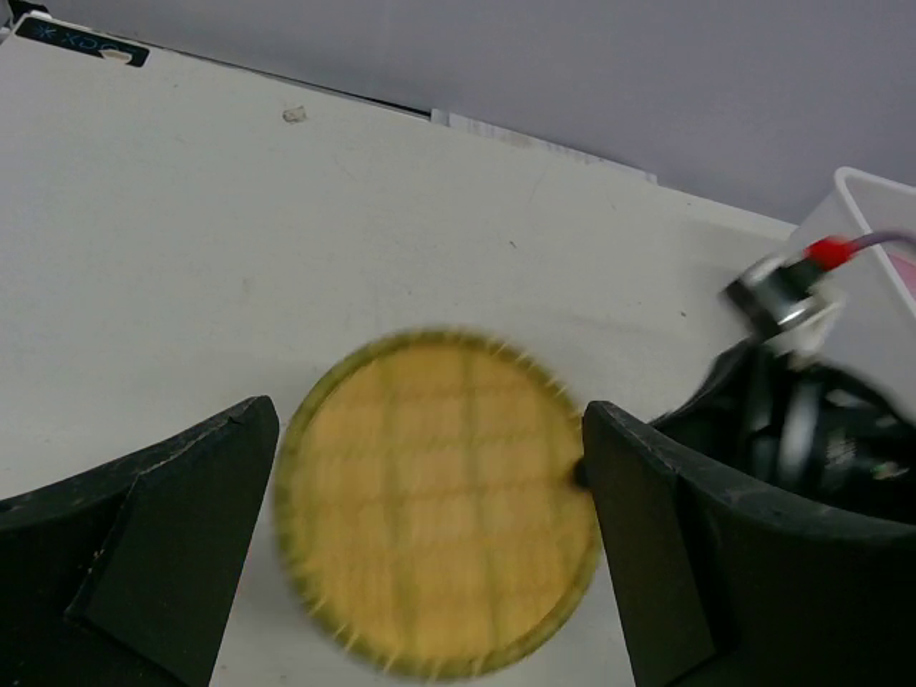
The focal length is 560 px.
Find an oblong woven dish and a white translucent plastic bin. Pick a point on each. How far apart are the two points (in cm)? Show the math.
Oblong woven dish: pixel (437, 530), depth ≈ 29.7 cm
White translucent plastic bin: pixel (873, 337), depth ≈ 47.8 cm
Difference across the image ≈ 38.7 cm
Depth difference = 47.8 − 29.7 = 18.1 cm
Distance = √(difference across the image² + depth difference²) = √(38.7² + 18.1²) = 42.7 cm
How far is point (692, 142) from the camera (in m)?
0.732
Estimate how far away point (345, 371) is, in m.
0.307
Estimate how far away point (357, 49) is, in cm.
62.4
